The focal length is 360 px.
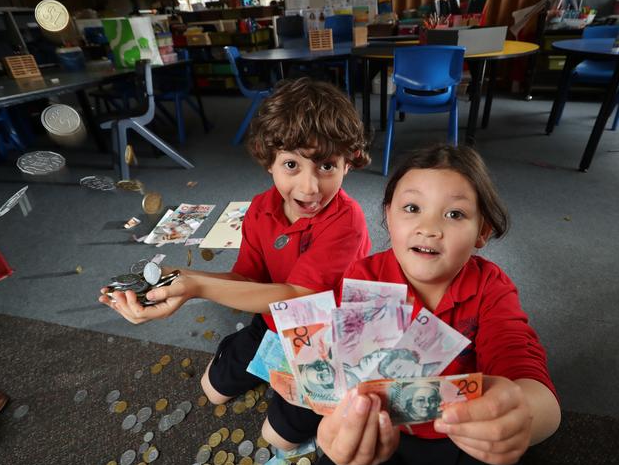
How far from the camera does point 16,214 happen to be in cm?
249

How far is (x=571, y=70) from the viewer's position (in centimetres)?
271

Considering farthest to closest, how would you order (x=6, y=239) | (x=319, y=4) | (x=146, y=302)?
(x=319, y=4) → (x=6, y=239) → (x=146, y=302)

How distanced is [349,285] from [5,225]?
108 inches

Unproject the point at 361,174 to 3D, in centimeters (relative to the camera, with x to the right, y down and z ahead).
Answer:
(38, -43, 266)

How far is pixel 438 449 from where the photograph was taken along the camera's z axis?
0.72 meters

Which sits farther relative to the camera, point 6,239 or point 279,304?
point 6,239

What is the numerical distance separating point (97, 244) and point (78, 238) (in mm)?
179

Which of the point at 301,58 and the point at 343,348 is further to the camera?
the point at 301,58

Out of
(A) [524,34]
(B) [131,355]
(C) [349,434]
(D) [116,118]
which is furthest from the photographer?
(A) [524,34]

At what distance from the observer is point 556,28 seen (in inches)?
145

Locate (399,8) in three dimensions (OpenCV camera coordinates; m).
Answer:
(1.12, -2.79, 4.52)

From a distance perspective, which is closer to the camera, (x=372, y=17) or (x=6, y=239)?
(x=6, y=239)

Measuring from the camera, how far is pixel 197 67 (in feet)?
17.6

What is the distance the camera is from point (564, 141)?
295 cm

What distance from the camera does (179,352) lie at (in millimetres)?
1347

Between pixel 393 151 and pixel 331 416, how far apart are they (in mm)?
2778

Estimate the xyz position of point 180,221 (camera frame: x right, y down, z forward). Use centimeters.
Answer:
(-80, -7, 224)

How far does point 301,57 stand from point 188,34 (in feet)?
10.1

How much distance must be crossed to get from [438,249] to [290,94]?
0.57 metres

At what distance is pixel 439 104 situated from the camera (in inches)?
93.2

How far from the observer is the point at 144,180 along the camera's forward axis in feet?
9.40

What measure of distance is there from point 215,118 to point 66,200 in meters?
2.17
